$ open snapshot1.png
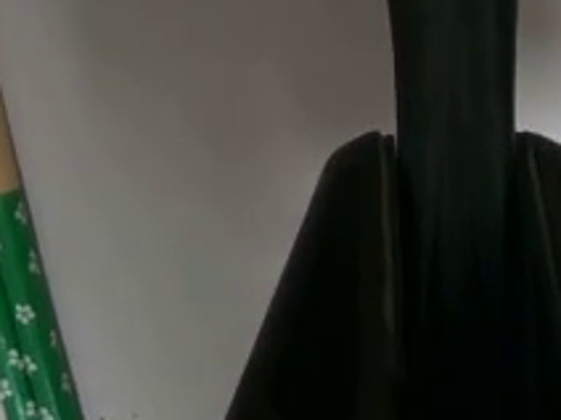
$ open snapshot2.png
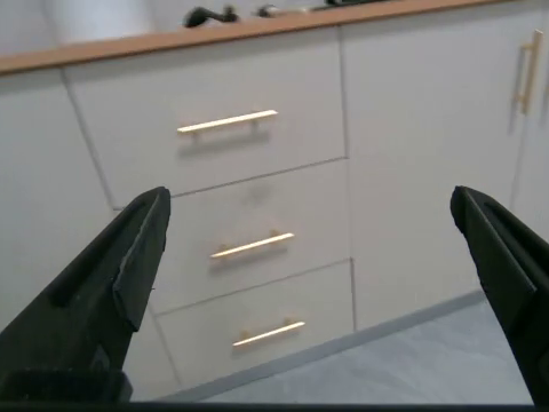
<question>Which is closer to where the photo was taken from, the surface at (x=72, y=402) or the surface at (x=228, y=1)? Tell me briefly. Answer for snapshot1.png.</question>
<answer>The surface at (x=228, y=1) is the nearer one.</answer>
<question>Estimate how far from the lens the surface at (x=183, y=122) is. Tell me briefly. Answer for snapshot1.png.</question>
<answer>About 17cm.</answer>
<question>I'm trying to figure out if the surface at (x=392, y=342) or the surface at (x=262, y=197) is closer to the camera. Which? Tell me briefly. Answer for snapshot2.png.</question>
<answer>The surface at (x=262, y=197) is closer.</answer>
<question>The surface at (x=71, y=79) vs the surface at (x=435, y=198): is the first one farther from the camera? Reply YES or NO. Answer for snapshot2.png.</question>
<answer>NO</answer>
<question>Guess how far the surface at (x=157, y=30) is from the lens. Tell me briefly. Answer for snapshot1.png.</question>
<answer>Maybe 17cm.</answer>
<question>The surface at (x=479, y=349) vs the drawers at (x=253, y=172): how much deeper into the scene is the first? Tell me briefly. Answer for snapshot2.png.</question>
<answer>The surface at (x=479, y=349) is farther by 25cm.</answer>
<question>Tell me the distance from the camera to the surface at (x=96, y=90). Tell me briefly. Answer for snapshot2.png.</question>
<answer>49cm or so.</answer>
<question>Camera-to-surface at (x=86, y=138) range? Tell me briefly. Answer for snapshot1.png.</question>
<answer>It's about 18cm away.</answer>
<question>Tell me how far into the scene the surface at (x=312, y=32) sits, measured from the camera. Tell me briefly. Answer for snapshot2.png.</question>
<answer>Approximately 54cm.</answer>
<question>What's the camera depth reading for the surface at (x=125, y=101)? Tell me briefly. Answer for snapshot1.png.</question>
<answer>Approximately 17cm.</answer>
